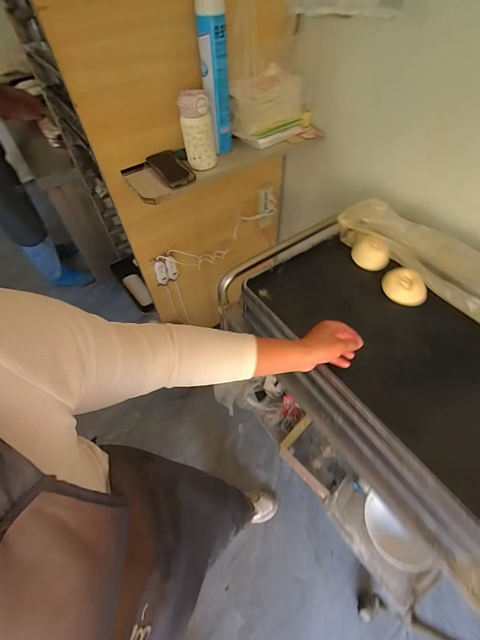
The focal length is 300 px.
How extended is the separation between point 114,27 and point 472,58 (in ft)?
2.975

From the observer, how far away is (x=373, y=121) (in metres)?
0.939

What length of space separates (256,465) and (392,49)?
1.359m

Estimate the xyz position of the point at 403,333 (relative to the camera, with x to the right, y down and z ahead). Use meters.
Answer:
(0.321, 0.025, 0.603)

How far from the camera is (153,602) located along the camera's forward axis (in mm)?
320

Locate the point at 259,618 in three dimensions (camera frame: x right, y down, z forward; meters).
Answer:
(0.059, 0.913, 0.966)

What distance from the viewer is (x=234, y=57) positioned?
708mm

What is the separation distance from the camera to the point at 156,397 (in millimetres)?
1311

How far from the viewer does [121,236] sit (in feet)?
4.213

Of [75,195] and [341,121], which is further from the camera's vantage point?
[75,195]

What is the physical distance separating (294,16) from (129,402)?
136.9 cm

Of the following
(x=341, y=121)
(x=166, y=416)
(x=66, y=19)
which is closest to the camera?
(x=66, y=19)

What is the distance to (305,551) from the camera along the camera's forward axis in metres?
1.050

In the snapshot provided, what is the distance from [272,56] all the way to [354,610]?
5.177 feet

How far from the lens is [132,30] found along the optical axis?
0.591 metres

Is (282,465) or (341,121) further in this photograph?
(282,465)

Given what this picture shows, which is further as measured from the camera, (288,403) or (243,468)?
(243,468)

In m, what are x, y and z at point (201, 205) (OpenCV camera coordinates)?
(-0.121, -0.362, 0.947)

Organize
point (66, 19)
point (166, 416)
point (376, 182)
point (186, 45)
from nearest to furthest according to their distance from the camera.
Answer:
point (66, 19), point (186, 45), point (376, 182), point (166, 416)

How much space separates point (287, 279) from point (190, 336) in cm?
36.6

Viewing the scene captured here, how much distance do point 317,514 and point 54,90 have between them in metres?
1.585

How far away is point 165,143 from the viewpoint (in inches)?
30.36

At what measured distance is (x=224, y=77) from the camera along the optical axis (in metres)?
0.702
